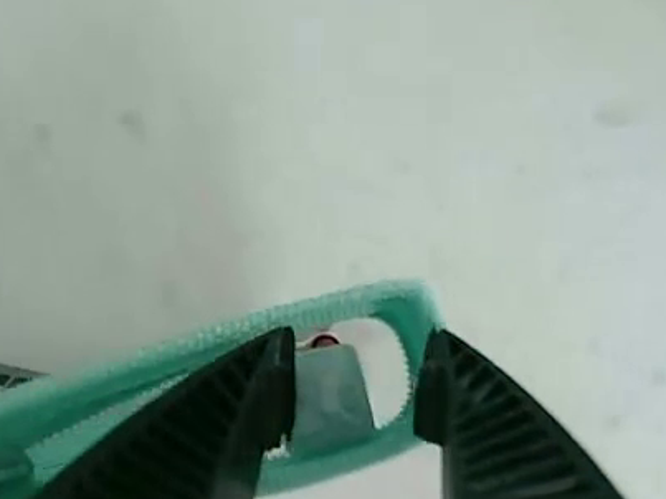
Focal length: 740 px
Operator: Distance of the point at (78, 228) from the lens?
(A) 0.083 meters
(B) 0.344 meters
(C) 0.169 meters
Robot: (B)
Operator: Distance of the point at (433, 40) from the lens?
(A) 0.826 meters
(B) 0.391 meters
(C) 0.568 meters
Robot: (B)
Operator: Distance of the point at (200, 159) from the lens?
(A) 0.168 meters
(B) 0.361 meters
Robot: (B)
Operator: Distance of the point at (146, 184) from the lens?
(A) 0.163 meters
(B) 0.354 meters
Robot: (B)
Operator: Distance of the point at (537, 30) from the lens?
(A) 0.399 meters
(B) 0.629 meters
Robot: (A)
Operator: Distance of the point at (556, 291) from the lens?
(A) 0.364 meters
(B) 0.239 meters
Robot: (A)
